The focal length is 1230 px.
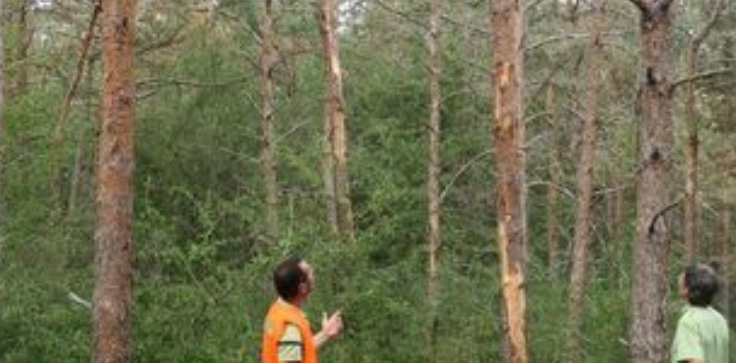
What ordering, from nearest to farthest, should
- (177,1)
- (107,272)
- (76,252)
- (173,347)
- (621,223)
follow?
(107,272)
(173,347)
(76,252)
(177,1)
(621,223)

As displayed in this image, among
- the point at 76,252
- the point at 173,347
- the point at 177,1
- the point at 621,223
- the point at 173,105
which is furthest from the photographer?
the point at 621,223

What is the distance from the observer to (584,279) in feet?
63.7

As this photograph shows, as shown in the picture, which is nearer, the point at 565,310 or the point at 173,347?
the point at 173,347

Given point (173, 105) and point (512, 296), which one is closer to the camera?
point (512, 296)

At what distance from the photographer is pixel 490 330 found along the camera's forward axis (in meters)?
16.6

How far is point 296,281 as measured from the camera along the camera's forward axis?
21.6 feet

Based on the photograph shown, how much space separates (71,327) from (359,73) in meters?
13.7

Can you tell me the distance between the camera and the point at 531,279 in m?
20.0

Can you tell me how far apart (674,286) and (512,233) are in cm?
861

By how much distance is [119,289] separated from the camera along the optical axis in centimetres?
801

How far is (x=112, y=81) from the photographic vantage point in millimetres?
8167

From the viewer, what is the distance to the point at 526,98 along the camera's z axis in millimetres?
22480

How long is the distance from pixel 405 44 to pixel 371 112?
1.60 meters

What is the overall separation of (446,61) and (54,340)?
14.0 meters

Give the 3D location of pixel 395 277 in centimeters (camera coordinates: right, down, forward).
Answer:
(35, 120, 1533)

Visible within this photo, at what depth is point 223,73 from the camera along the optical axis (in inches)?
894

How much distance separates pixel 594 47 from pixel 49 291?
1004 centimetres

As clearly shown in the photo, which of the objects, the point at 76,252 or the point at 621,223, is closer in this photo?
the point at 76,252

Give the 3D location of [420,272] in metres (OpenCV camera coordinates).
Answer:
(0.86, 1.49, 20.08)

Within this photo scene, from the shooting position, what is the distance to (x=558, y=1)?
24.0 metres

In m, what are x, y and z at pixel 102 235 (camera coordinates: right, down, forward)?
(-1.73, 0.36, 8.07)

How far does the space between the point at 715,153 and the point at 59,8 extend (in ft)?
48.0
